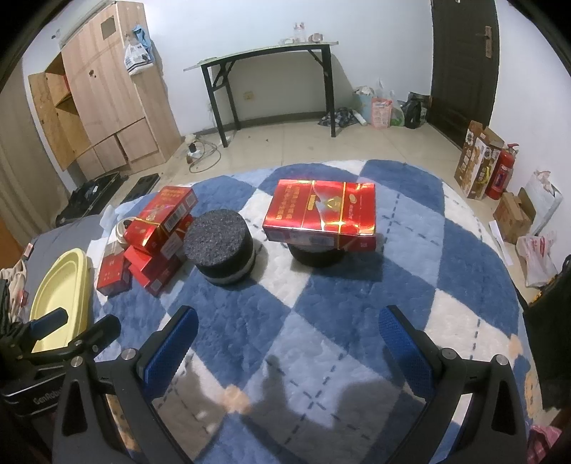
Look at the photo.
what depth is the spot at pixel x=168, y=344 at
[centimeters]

~7.8 centimeters

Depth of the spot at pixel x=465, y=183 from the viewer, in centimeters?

~97.7 centimeters

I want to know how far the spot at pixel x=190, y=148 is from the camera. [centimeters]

~163.0 centimeters

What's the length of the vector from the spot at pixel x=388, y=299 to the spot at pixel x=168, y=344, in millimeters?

~201 millimeters

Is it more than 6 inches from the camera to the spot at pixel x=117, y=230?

yes

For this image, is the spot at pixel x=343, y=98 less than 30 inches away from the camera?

no

